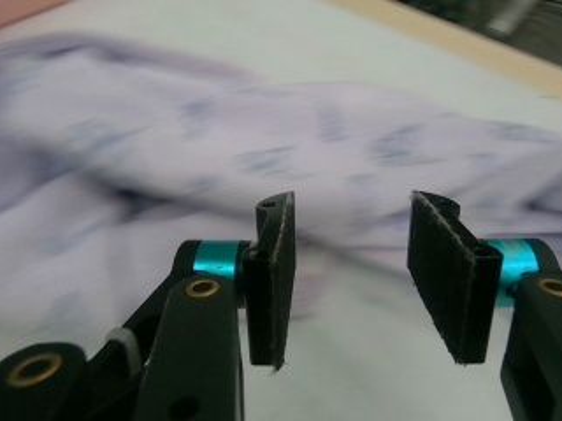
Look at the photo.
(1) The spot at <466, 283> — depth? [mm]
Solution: ~67 millimeters
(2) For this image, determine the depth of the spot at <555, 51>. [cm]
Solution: ~133.1 centimeters
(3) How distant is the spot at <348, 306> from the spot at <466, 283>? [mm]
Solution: ~106 millimeters
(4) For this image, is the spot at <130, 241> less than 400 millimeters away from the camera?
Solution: yes
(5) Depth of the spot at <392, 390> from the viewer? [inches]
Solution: ~5.9 inches
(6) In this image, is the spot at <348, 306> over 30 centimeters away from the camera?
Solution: no
